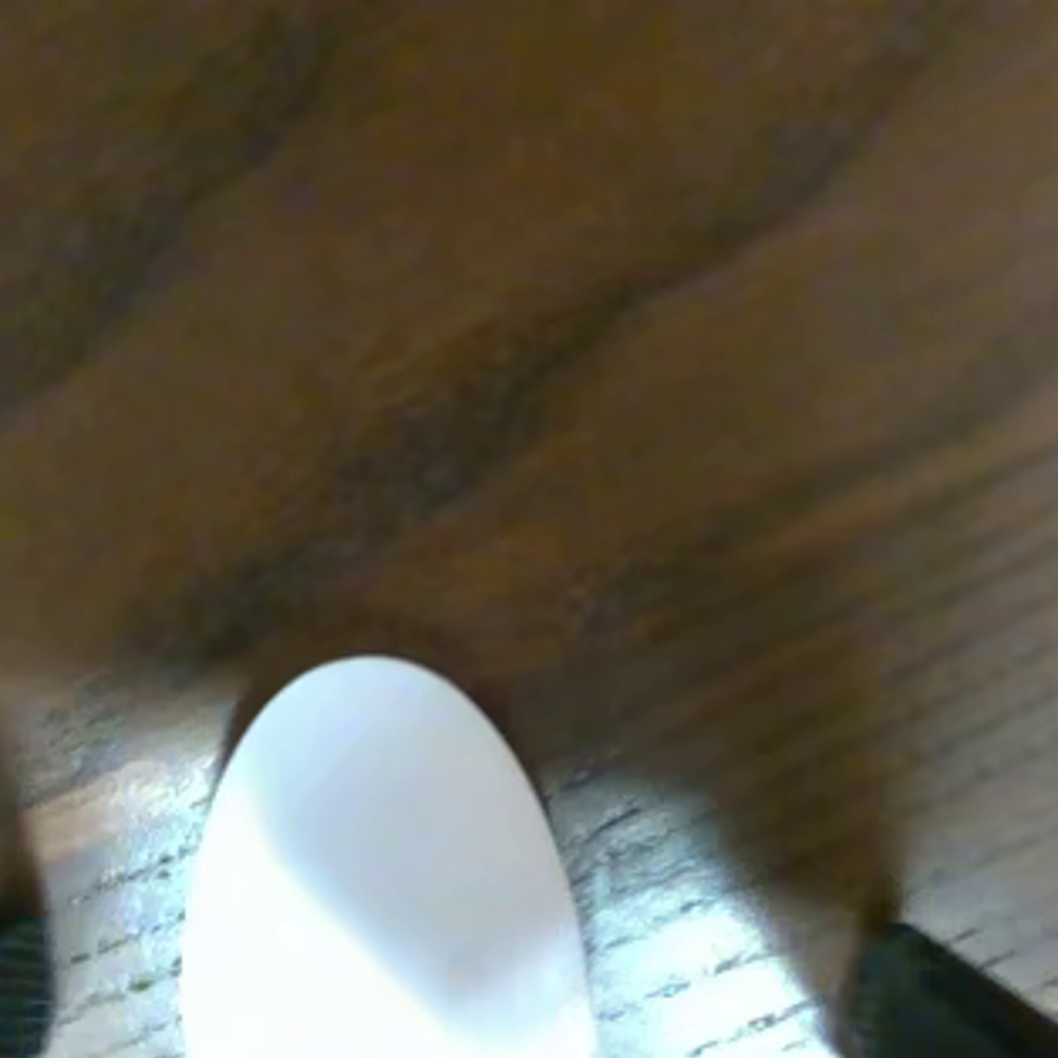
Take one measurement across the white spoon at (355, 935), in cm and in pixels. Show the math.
Actual size ≈ 3.3 cm
Edges: (187, 935), (577, 935)
Size in pixels = 577 - 187 = 390 px
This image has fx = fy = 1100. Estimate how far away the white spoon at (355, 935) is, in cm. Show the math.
Depth = focal length · actual size / size in pixels = 1100 · 3.3 / 390 = 9.3 cm
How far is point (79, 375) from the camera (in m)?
0.080
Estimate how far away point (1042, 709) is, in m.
0.087
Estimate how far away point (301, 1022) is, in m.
0.090
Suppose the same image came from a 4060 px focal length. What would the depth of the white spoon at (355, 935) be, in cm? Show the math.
Depth = focal length · actual size / size in pixels = 4060 · 3.3 / 390 = 34.4 cm
